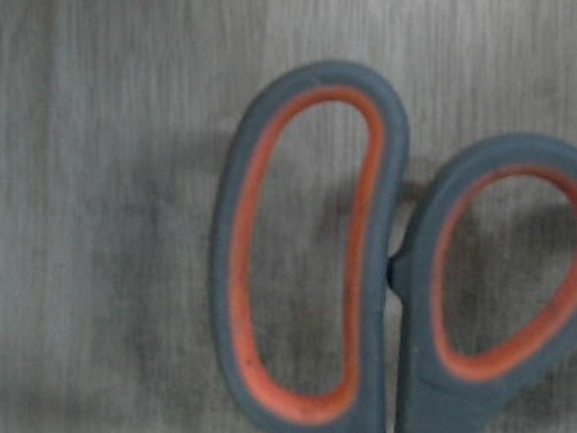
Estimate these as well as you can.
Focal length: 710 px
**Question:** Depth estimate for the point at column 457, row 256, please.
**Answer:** The point at column 457, row 256 sits about 16.3 centimeters away.

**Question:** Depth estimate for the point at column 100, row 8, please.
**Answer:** The point at column 100, row 8 sits about 17.1 centimeters away.

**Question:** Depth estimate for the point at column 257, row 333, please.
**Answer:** The point at column 257, row 333 sits about 17.1 centimeters away.

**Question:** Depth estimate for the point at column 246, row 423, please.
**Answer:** The point at column 246, row 423 sits about 17.6 centimeters away.

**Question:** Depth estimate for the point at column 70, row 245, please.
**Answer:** The point at column 70, row 245 sits about 17.6 centimeters away.

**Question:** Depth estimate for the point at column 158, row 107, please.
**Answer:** The point at column 158, row 107 sits about 17.1 centimeters away.

